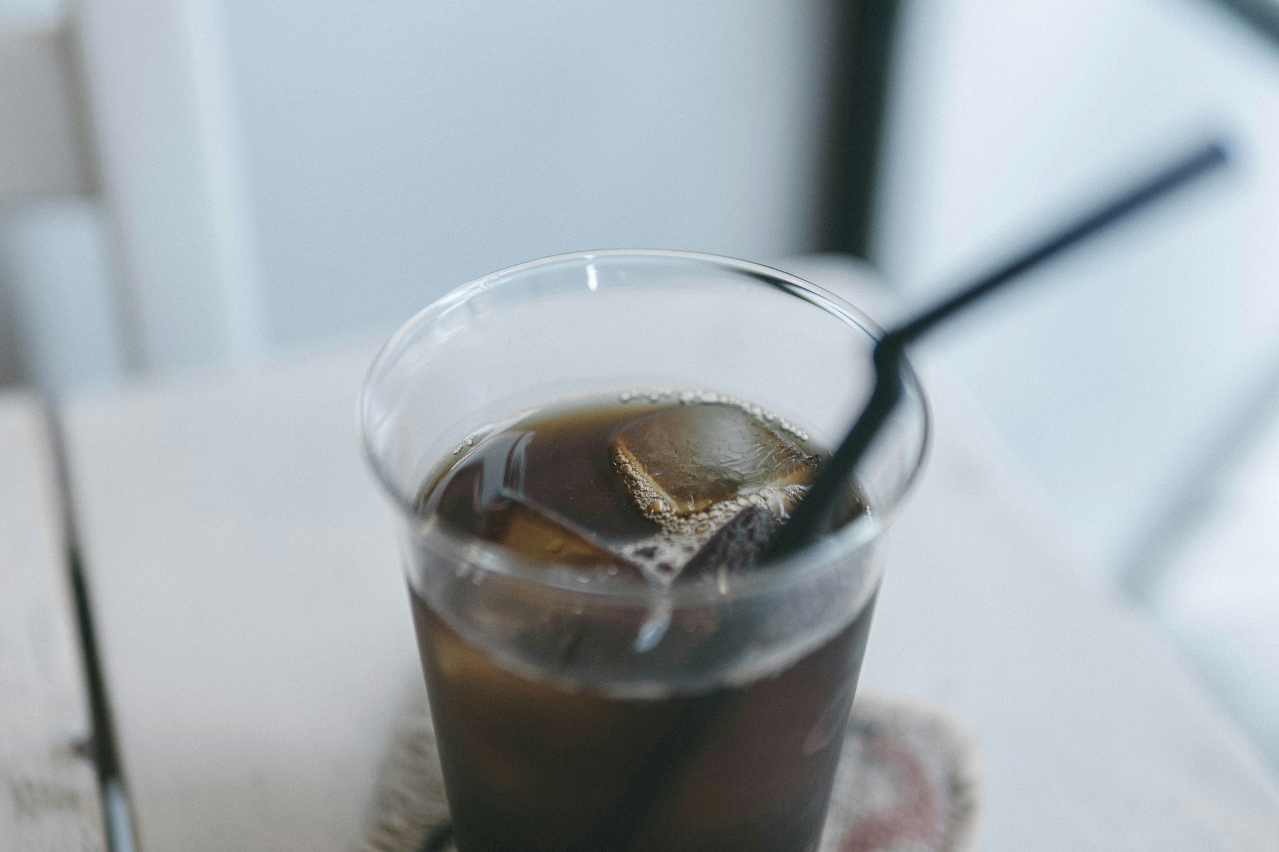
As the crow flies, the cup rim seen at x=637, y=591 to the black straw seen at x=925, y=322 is 69 mm.
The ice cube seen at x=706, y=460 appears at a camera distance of 312 mm.
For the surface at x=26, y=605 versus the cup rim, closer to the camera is the cup rim.
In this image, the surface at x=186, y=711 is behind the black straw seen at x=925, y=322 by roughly 88 mm.
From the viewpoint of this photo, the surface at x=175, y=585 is 403 mm away.
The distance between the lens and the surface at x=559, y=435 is 320 mm.
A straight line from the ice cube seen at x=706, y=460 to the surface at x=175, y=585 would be 150 mm long.
